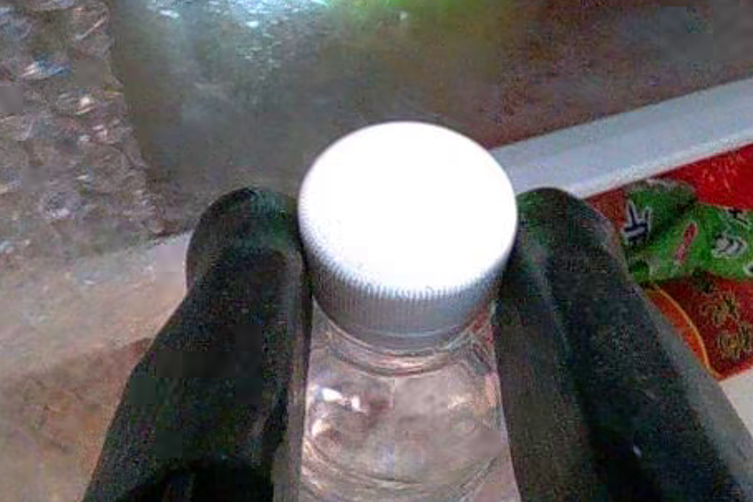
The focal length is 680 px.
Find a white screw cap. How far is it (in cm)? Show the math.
Position in the image: (405, 204)
Opposite edges: (408, 123), (408, 348)
Size in the image = 348 - 123 = 225 px
Actual size ≈ 3.1 cm
Distance from the camera = focal length × actual size / size in the image = 680 × 3.1 / 225 = 9.4 cm
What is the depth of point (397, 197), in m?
0.088
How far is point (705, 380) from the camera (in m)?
0.062
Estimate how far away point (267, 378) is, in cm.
6.2
